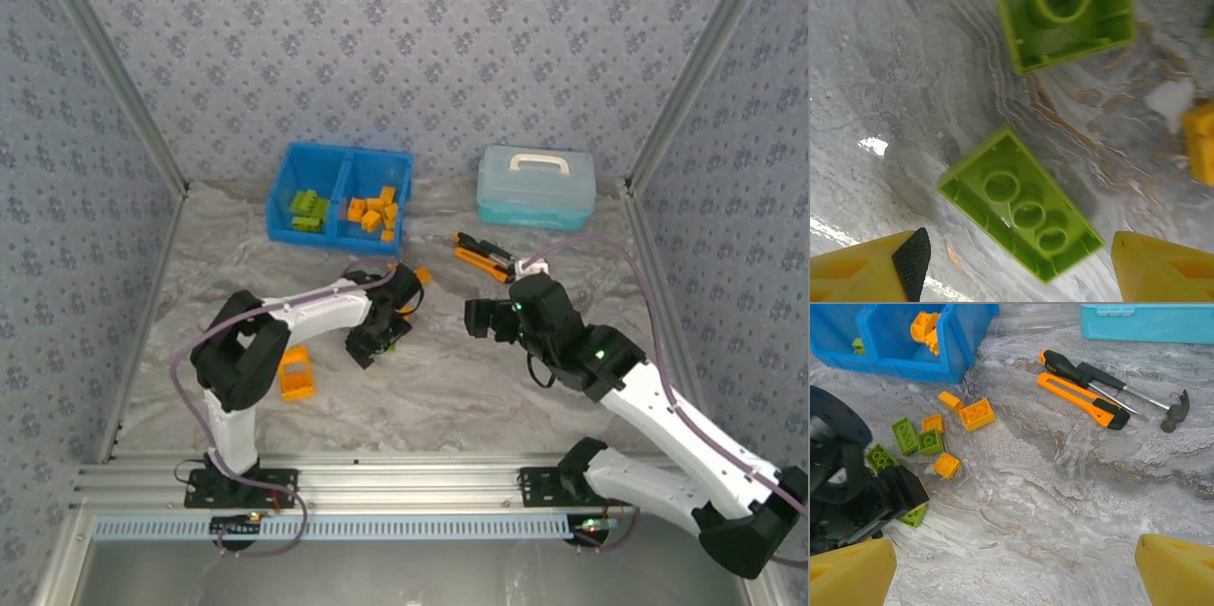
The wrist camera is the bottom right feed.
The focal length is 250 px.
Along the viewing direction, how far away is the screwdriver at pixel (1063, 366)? Around 0.382 m.
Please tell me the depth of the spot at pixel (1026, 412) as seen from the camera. Approximately 0.388 m.
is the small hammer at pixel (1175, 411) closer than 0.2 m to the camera No.
